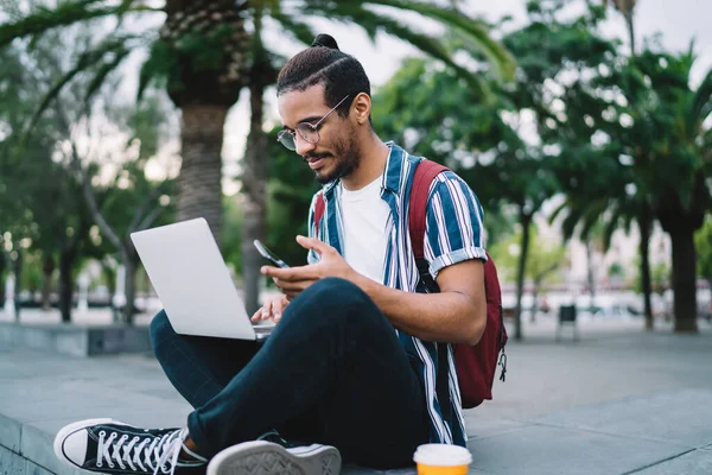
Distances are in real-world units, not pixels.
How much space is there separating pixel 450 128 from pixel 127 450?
12.3m

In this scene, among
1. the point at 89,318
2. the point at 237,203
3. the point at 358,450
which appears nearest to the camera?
the point at 358,450

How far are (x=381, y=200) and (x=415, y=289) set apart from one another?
0.33m

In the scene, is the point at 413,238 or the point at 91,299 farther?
the point at 91,299

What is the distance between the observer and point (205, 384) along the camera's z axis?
2422 mm

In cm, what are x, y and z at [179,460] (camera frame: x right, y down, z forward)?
(-53, 67, 210)

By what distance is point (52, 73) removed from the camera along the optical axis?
15.1 meters

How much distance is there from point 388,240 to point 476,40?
756cm

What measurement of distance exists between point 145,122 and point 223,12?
9.32 m

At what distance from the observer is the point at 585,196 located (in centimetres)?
1609

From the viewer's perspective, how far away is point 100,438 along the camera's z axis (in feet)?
7.24

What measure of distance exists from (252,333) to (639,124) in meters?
14.3

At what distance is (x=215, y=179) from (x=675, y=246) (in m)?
14.2

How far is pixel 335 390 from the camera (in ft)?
7.01

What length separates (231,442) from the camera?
2.02 meters

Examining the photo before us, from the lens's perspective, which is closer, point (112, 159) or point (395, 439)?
point (395, 439)

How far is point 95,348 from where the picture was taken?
9273mm

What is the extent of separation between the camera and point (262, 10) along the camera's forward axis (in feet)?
29.5

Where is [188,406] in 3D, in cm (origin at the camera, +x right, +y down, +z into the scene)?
(-103, 103, 424)

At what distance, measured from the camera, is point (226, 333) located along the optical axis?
2.22 metres

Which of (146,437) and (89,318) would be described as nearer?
(146,437)

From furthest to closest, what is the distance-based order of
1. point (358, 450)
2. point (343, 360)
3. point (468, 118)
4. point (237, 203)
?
1. point (237, 203)
2. point (468, 118)
3. point (358, 450)
4. point (343, 360)

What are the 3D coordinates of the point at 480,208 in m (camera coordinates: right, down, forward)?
(0.40, -0.09, 2.23)
